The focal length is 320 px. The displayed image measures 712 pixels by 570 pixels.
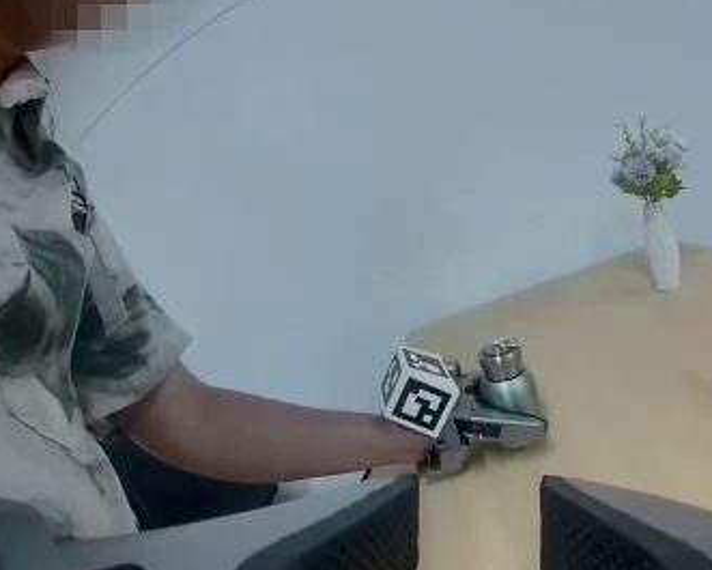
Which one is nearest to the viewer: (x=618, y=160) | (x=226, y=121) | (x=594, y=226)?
(x=618, y=160)

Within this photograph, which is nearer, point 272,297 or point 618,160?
point 618,160

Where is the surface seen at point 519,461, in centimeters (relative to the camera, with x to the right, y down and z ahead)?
(20.5, 23.9, 35.9)

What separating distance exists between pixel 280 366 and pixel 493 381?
45.42 inches

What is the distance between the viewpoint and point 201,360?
148.9 cm

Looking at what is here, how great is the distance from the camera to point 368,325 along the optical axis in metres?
1.235

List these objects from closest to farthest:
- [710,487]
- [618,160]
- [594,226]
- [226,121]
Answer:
[710,487] → [618,160] → [594,226] → [226,121]

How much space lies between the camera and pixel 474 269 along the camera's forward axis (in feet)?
3.578

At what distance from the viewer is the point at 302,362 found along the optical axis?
4.416 feet

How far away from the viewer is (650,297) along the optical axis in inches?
21.43

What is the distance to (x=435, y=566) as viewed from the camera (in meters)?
0.285

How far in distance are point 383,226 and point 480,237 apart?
0.337 m

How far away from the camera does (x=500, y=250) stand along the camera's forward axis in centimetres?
105.5

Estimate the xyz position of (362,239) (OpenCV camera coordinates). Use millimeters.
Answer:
(20, -158, 1183)

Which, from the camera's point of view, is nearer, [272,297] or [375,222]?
[375,222]

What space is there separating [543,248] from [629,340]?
24.60 inches

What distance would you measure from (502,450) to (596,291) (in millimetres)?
602

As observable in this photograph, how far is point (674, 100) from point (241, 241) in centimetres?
175.2

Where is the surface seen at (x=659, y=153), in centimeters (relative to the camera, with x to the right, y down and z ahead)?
(55.0, -28.3, 43.2)

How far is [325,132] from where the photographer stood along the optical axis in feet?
3.799

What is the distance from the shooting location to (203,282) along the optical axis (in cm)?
140.3

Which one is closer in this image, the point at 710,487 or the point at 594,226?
the point at 710,487

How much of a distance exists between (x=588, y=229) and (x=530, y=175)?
28.9cm
